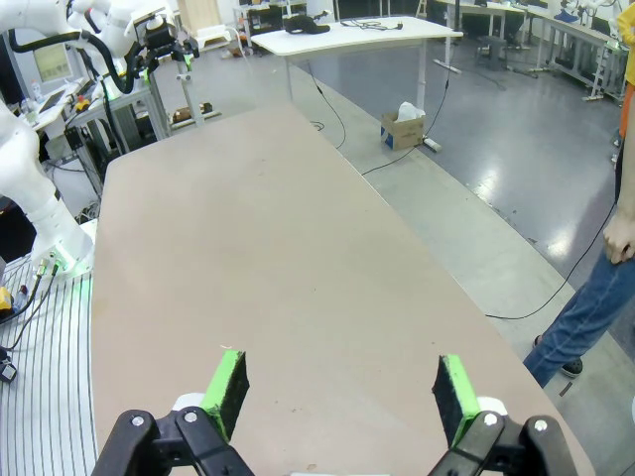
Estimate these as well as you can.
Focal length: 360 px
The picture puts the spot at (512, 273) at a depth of 1.66 m.
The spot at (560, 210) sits 1.95 m from the camera.
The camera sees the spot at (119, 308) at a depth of 0.56 m.
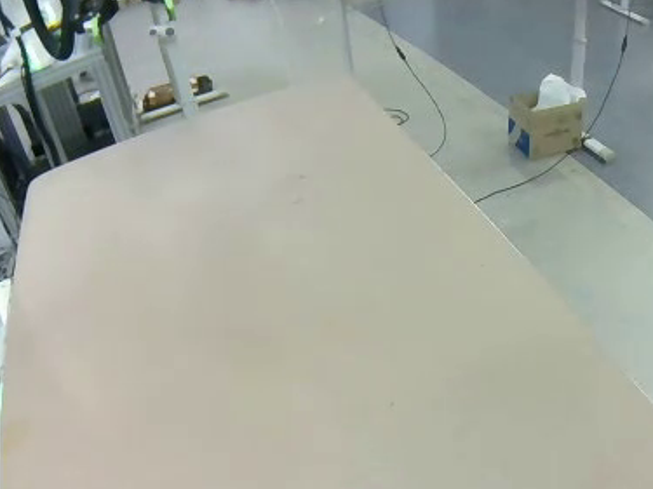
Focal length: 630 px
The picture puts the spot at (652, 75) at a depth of 3.12 m.
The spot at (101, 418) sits 0.59 m from the camera.
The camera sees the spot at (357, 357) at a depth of 0.59 m.
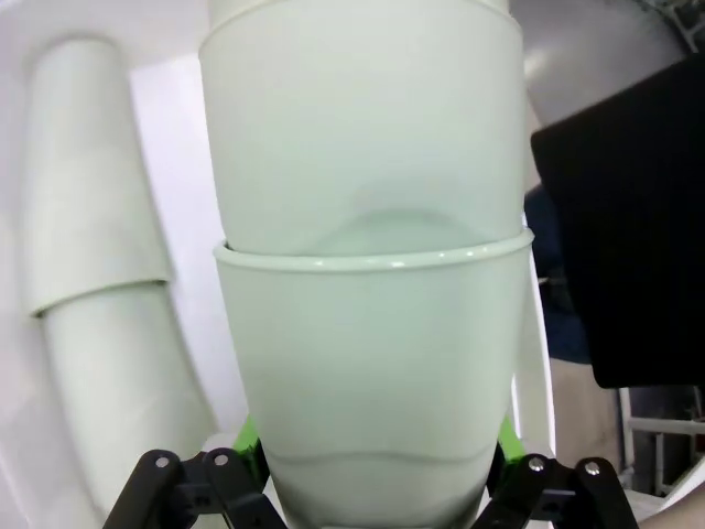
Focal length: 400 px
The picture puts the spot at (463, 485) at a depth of 0.09 m.
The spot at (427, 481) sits 0.08 m from the camera.
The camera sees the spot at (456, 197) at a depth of 0.06 m.
